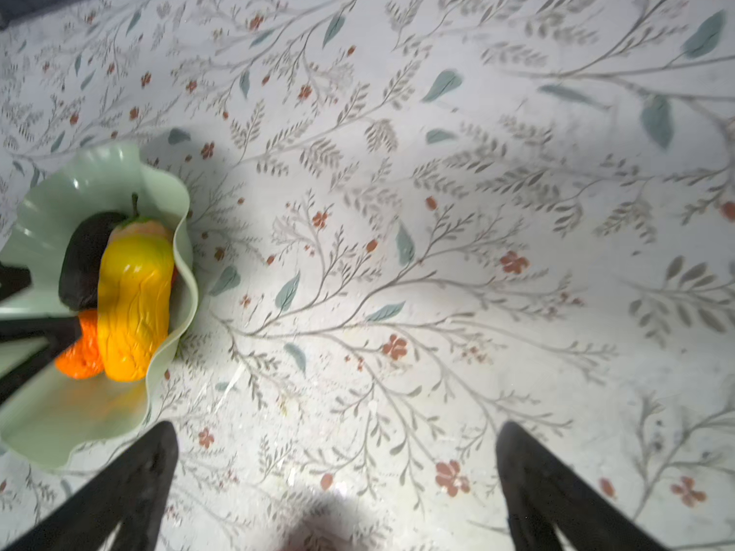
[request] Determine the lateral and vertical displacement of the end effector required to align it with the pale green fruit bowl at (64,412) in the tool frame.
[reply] Move 21.1 centimeters left and 13.1 centimeters down.
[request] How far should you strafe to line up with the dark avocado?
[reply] 20.6 centimeters left, roughly.
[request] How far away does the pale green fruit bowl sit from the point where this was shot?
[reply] Estimated at 25.5 centimeters.
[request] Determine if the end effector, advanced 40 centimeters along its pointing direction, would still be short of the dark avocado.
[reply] No
